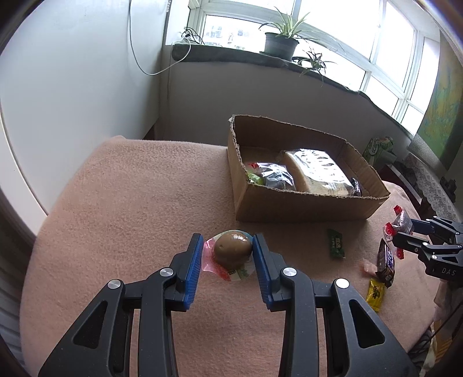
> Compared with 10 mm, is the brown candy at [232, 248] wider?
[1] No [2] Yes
2
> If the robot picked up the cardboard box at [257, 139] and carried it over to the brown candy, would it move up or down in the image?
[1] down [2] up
1
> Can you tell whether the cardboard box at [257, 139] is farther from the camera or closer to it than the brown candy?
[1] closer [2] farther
2
